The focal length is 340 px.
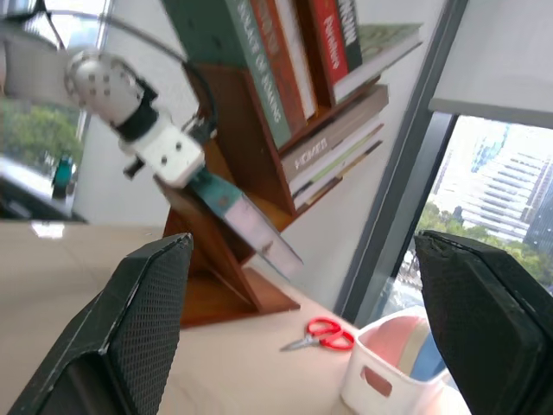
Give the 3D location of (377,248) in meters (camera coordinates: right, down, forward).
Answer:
(0.276, 0.107, 0.883)

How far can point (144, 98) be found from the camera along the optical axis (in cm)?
34.5

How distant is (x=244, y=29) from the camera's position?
0.353 metres

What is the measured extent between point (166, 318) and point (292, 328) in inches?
20.16

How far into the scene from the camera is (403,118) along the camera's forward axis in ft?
2.792

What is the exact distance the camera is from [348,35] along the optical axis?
44.9 centimetres

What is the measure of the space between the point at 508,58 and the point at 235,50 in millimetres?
718

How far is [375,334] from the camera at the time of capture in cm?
47.9

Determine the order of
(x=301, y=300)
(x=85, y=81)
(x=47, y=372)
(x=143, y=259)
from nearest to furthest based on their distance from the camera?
(x=47, y=372) < (x=143, y=259) < (x=85, y=81) < (x=301, y=300)

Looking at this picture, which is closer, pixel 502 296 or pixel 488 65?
pixel 502 296

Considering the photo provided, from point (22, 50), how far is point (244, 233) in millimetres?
270

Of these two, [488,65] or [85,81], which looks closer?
[85,81]

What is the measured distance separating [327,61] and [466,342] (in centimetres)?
42.4

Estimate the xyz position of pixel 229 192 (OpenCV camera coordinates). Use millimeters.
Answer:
(-46, -17, 373)

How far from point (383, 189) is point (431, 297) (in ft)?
2.700

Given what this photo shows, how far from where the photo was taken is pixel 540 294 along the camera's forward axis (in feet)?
0.211

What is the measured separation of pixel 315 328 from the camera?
58.0 centimetres

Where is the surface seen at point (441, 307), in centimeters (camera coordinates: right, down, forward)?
(4.3, 2.5, 8.5)

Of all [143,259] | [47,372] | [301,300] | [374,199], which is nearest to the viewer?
[47,372]

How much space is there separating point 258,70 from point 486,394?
14.72 inches

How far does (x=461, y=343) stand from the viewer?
7.5 centimetres

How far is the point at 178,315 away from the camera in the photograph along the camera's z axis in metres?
0.087

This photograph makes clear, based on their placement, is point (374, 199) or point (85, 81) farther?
point (374, 199)
